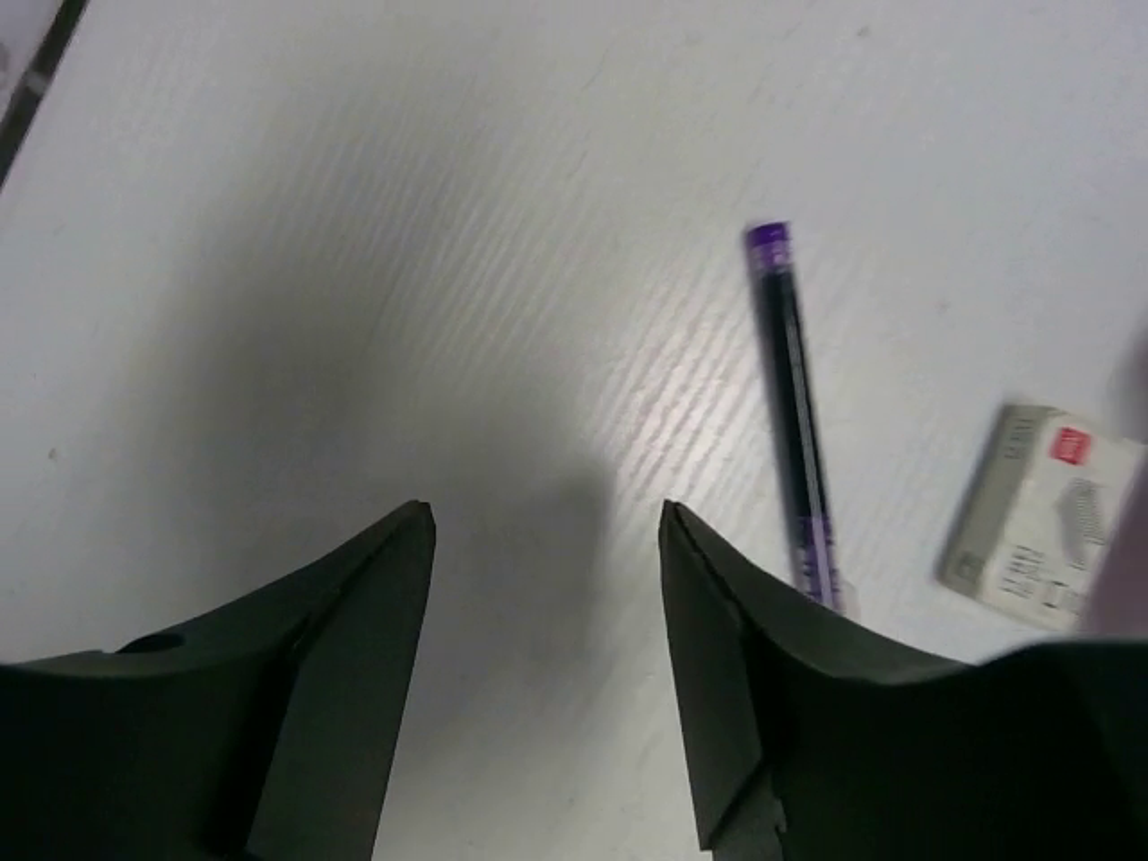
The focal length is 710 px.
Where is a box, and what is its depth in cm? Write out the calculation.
Position in the image: (1026, 551)
Endpoints: (1001, 610), (1080, 419)
Size in pixels = √((1080 − 1001)² + (610 − 419)²) = 207 px
Physical size ≈ 5.3 cm
Depth = focal length × physical size ÷ size in pixels = 710 × 5.3 ÷ 207 = 18.2 cm
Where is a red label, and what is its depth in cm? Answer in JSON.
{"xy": [1069, 447], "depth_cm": 17.9}
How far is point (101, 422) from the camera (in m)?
0.175
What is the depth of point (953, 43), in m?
0.184
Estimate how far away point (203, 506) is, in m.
0.178
